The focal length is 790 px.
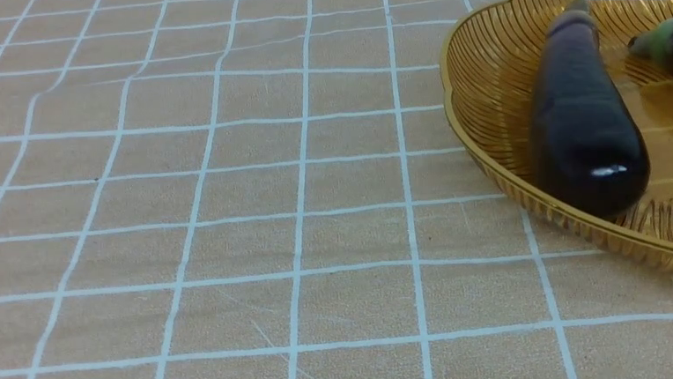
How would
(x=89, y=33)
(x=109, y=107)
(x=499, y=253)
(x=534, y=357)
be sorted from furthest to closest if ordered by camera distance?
(x=89, y=33) > (x=109, y=107) > (x=499, y=253) > (x=534, y=357)

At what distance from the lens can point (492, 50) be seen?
387 millimetres

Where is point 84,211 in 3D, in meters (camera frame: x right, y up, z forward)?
(-0.112, -0.010, 0.358)

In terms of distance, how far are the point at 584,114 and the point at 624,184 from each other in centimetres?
3.5

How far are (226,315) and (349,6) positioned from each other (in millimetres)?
259

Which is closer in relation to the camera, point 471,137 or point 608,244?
point 608,244

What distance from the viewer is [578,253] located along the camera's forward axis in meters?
0.304

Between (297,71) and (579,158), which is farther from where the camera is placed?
(297,71)

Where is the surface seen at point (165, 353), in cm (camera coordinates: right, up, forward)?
(-6.2, -6.0, 28.7)

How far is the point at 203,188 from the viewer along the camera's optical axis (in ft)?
1.193

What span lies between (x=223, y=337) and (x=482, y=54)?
186mm

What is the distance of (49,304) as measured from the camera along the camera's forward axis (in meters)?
0.313

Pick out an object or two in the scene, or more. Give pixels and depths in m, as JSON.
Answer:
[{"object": "amber plate", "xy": [498, 25], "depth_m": 0.392}]

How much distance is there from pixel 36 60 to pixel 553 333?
345mm

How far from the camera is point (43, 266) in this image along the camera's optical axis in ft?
1.088

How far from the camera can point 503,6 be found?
0.396 meters

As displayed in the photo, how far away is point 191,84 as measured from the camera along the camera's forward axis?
43.7 centimetres

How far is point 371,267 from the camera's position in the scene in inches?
12.25
